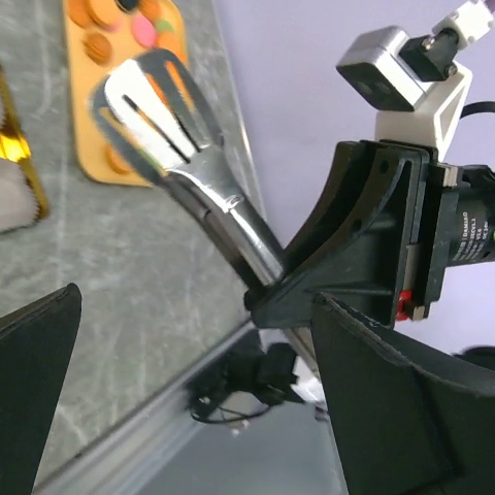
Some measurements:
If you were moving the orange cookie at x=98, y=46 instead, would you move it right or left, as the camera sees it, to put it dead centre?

right

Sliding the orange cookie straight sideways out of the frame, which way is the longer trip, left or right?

right

